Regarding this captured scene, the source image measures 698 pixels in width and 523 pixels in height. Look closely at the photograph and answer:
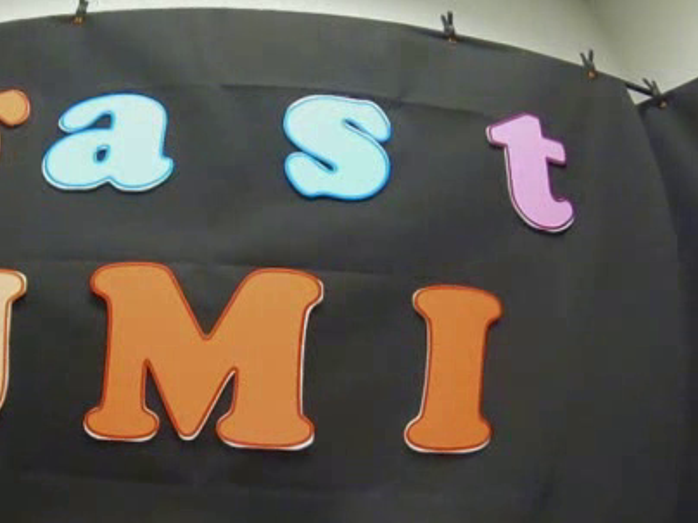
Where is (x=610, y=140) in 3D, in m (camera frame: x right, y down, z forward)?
(0.631, -0.356, 1.187)

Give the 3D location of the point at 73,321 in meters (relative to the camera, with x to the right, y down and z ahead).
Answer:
(-0.436, 0.098, 0.798)

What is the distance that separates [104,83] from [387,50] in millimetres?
576

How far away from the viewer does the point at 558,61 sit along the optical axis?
4.091 ft

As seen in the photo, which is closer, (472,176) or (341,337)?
(341,337)

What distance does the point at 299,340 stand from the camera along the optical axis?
87.0cm

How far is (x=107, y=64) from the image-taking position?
0.98 meters

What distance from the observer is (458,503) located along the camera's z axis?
868mm

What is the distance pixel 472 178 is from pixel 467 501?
0.66 meters

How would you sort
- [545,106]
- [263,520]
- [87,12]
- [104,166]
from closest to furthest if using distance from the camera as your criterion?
[263,520] → [104,166] → [87,12] → [545,106]

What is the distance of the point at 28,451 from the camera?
0.73 meters

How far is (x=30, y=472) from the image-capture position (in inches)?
28.49

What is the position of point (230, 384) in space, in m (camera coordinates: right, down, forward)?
(-0.183, 0.216, 0.826)

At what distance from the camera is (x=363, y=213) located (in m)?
0.97

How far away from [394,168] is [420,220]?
0.12 meters

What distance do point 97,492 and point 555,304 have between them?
2.988ft

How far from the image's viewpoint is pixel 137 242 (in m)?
0.86

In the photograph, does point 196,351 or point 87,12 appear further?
point 87,12

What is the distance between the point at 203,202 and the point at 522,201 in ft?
2.00

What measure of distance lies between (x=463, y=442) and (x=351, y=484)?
0.22m

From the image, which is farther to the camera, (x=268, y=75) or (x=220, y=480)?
(x=268, y=75)

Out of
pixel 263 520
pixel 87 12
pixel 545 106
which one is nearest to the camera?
pixel 263 520

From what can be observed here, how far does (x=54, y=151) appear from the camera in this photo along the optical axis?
0.89 metres
